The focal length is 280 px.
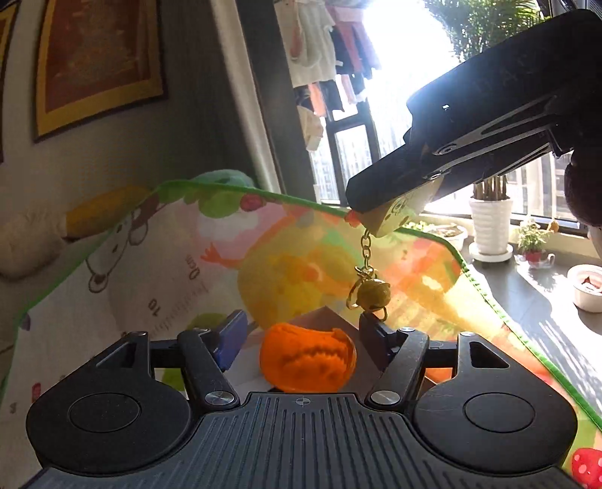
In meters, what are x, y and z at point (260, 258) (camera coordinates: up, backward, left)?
(-0.018, -0.448, 0.065)

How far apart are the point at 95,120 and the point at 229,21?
2.504 feet

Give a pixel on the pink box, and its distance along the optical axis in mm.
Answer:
(324, 318), 348 mm

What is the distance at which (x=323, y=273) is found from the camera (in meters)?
0.440

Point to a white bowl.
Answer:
(587, 286)

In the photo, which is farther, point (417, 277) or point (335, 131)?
point (335, 131)

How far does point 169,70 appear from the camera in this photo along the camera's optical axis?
1034 millimetres

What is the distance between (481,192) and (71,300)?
1.992 metres

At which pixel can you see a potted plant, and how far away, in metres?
(491,226), 1.457 metres

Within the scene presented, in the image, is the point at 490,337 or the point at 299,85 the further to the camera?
the point at 299,85

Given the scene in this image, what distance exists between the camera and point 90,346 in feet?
1.413

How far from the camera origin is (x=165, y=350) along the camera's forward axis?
3.27 inches

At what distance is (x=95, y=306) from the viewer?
1.557 feet

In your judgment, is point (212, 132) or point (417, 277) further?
point (212, 132)

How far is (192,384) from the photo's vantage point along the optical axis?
0.219 feet

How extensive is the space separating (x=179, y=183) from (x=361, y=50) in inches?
70.55

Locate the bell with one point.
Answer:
(371,295)

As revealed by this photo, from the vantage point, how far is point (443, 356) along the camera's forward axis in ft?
0.273

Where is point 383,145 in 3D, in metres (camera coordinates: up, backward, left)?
(1.038, -2.636, -0.835)

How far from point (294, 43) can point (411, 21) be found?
3.162 ft

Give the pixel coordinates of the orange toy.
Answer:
(307, 360)

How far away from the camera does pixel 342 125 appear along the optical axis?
292.2cm
